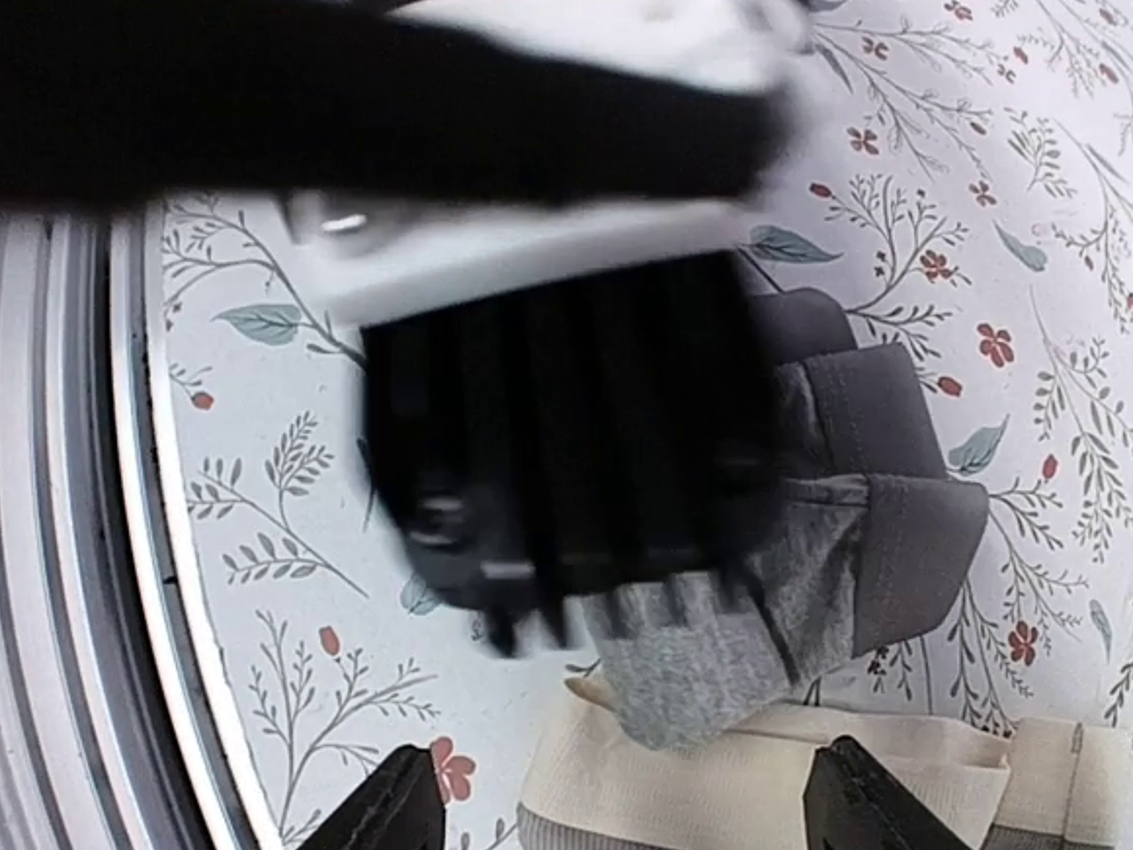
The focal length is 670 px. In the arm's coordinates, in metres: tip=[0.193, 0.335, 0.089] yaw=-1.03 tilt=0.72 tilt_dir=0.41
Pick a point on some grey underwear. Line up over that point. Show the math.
Grey underwear: at (770, 645)
Going straight down, the gripper lands at: (593, 712)
Error right in the image ~ 0.037 m
Error up in the image ~ 0.017 m
Image right, in the arm's axes = (cos(yaw), sin(yaw)) = (cos(-1.03), sin(-1.03)) = (0.515, -0.857)
Image up, in the arm's axes = (-sin(yaw), cos(yaw)) = (0.857, 0.515)
Move = error right * image right + error up * image up = 0.037 * (0.515, -0.857) + 0.017 * (0.857, 0.515) = (0.034, -0.023) m
New position = tip + move = (0.193, 0.335) + (0.034, -0.023) = (0.227, 0.312) m
Length of the move = sqrt(0.034**2 + (-0.023)**2) = 0.041 m
Lined up to begin with (within 0.02 m)? 0.041 >= 0.02, so no
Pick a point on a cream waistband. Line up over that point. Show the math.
Cream waistband: at (721, 786)
Going straight down, the gripper lands at: (593, 712)
Error right in the image ~ 0.033 m
Error up in the image ~ -0.021 m
Image right, in the arm's axes = (cos(yaw), sin(yaw)) = (cos(-1.03), sin(-1.03)) = (0.515, -0.857)
Image up, in the arm's axes = (-sin(yaw), cos(yaw)) = (0.857, 0.515)
Move = error right * image right + error up * image up = 0.033 * (0.515, -0.857) + (-0.021) * (0.857, 0.515) = (-0.001, -0.039) m
New position = tip + move = (0.193, 0.335) + (-0.001, -0.039) = (0.192, 0.296) m
Length of the move = sqrt((-0.001)**2 + (-0.039)**2) = 0.039 m
Lined up to begin with (within 0.02 m)? 0.039 >= 0.02, so no
